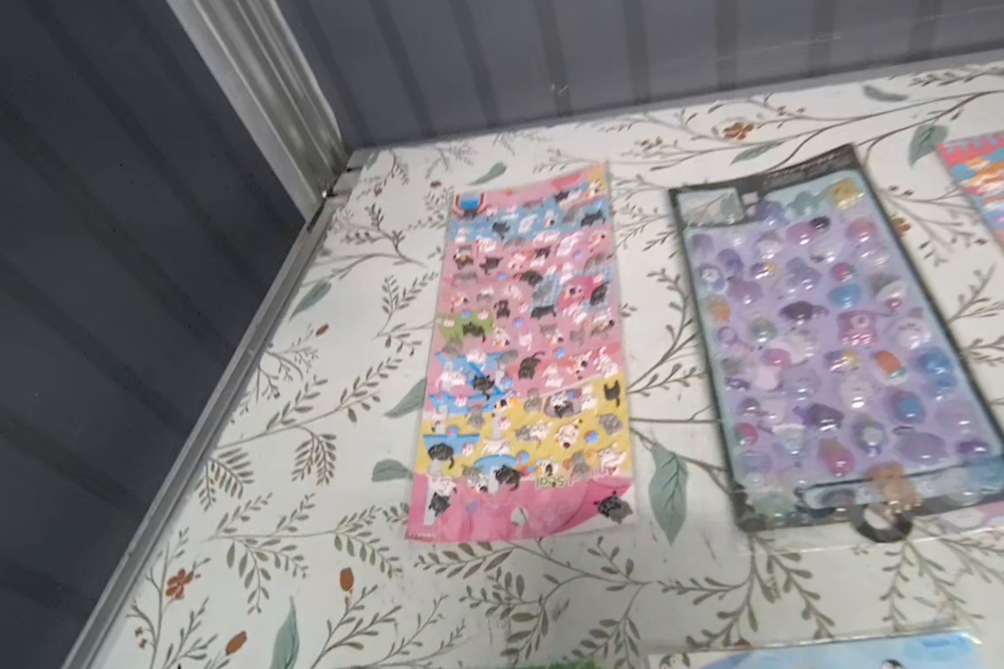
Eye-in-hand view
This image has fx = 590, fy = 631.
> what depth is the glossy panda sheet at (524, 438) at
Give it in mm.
258
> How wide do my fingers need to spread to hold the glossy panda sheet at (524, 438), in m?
0.094
